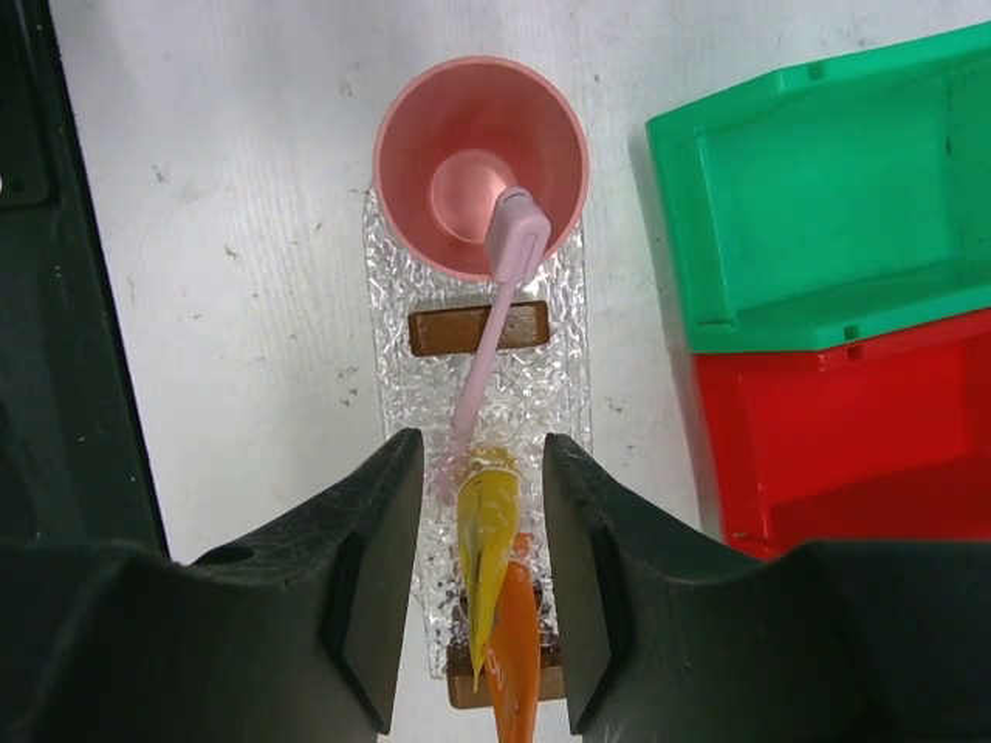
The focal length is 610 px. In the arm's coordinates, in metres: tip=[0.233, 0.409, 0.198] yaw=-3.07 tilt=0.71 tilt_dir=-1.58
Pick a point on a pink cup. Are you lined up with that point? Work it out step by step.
Pink cup: pixel (480, 127)
Going straight down, the gripper lands at: (465, 373)
Gap right in the image ≈ 0.010 m
Gap up in the image ≈ 0.112 m
Image right, in the arm's axes = (cos(yaw), sin(yaw)) = (cos(-3.07), sin(-3.07)) = (-0.997, -0.072)
Image up, in the arm's axes = (-sin(yaw), cos(yaw)) = (0.072, -0.997)
Move = gap right × image right + gap up × image up = 0.010 × (-0.997, -0.072) + 0.112 × (0.072, -0.997) = (-0.002, -0.112) m
Goal = tip + move = (0.233, 0.409) + (-0.002, -0.112) = (0.231, 0.297) m
Length of the move = √((-0.002)² + (-0.112)²) = 0.112 m
Lined up (within 0.02 m)? 0.112 ≥ 0.02, so no
